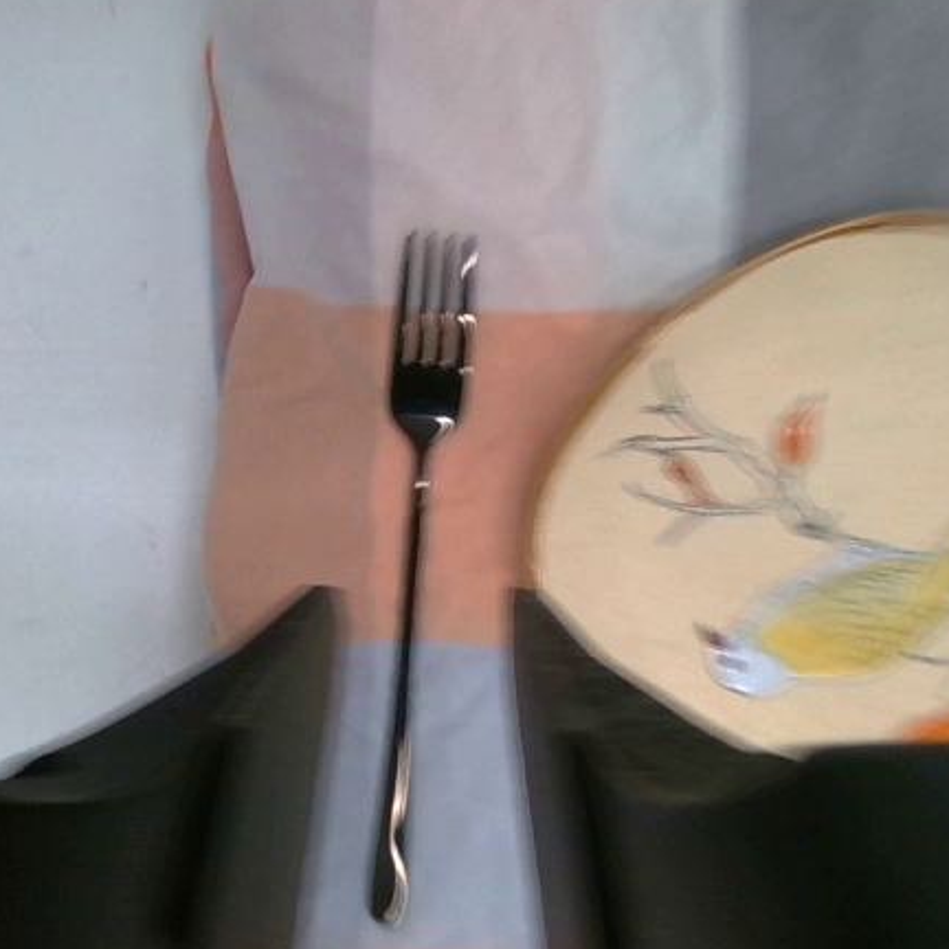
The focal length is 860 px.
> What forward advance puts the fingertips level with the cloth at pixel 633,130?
Roughly 5.9 inches.
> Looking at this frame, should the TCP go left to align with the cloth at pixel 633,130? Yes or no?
No.
